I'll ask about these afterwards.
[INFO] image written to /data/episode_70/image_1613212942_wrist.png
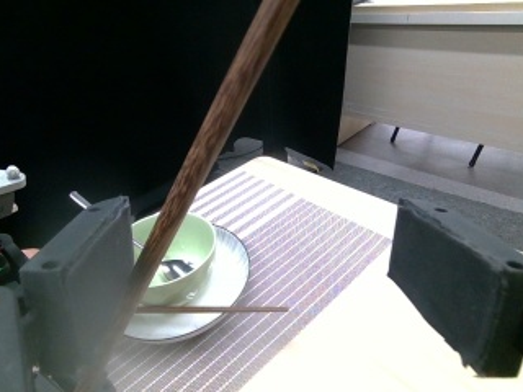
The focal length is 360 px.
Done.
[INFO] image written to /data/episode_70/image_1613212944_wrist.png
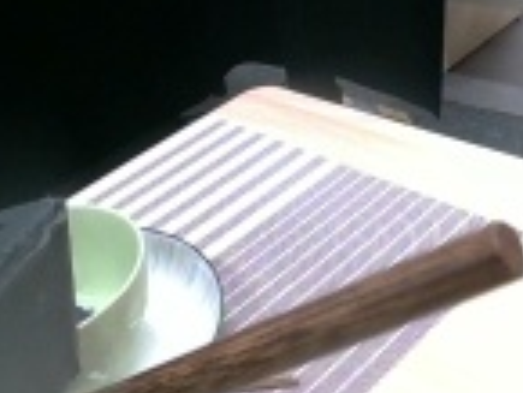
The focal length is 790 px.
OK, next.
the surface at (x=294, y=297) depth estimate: 0.460 m
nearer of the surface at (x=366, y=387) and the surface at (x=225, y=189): the surface at (x=366, y=387)
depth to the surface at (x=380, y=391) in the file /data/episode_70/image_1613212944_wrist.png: 0.390 m
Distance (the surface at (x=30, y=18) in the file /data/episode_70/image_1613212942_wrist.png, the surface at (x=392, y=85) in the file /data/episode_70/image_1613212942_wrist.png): 1.395 m
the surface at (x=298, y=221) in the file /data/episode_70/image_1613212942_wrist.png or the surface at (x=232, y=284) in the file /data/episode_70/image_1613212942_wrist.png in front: the surface at (x=232, y=284) in the file /data/episode_70/image_1613212942_wrist.png
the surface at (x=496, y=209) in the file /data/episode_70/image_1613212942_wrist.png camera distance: 1.513 m
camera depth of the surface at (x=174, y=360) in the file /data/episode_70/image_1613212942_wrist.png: 0.347 m
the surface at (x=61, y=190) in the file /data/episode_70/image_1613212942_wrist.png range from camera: 1.226 m
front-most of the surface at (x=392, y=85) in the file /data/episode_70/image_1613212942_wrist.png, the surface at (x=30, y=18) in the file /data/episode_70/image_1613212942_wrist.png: the surface at (x=30, y=18) in the file /data/episode_70/image_1613212942_wrist.png
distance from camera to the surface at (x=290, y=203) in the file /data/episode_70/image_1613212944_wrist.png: 0.538 m
